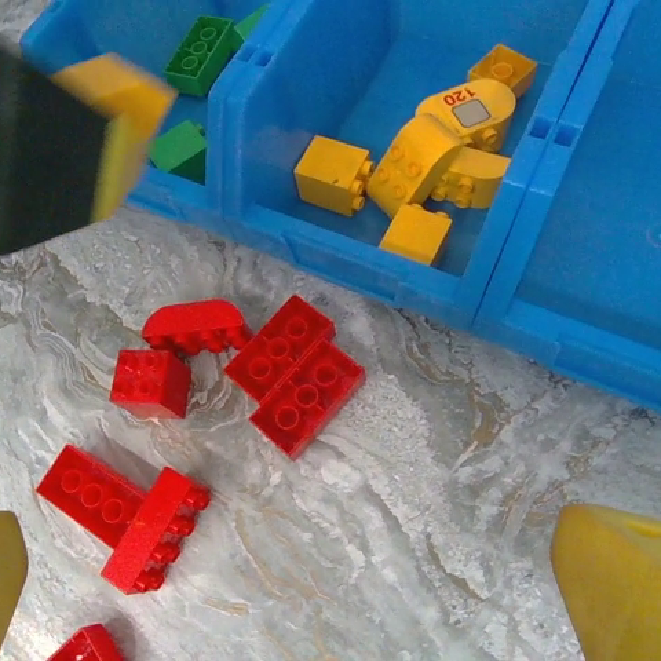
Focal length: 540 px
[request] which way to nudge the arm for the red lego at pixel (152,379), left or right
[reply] left
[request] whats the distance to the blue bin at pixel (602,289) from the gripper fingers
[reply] 29.3 centimetres
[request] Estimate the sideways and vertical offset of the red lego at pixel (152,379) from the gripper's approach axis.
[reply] left: 7.5 centimetres, then down: 8.2 centimetres
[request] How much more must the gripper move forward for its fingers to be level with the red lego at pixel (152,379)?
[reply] 19.4 centimetres
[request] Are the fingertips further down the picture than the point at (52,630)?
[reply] no
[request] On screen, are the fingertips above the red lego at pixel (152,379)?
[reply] no
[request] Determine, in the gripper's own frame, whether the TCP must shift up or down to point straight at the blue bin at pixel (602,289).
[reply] down
